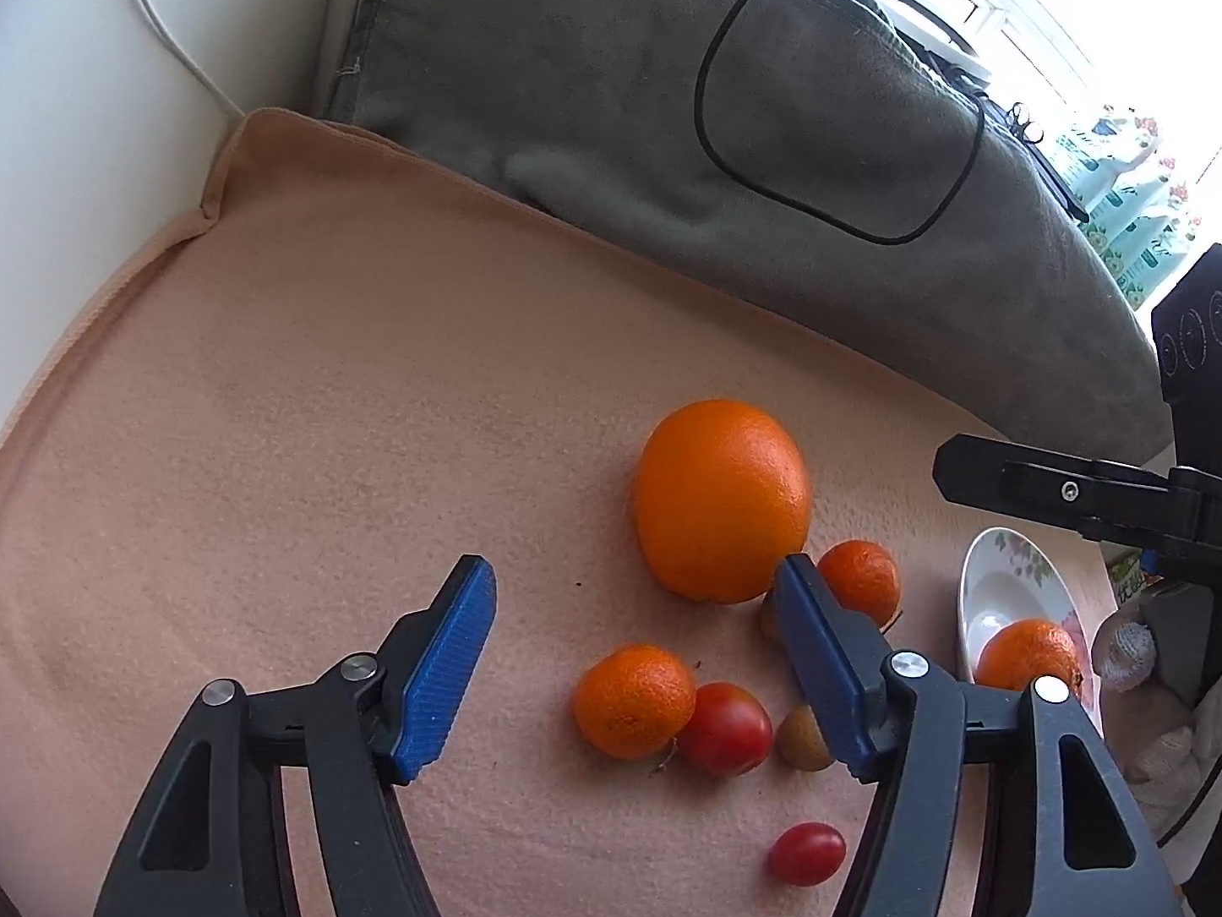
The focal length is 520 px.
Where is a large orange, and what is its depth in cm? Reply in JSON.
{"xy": [720, 486], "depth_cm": 16.1}
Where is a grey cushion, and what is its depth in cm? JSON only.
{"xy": [537, 20], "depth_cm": 19.4}
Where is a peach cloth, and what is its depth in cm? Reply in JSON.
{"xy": [382, 372], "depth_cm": 18.1}
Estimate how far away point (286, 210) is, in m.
0.197
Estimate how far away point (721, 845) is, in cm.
12.7
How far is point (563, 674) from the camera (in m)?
0.147
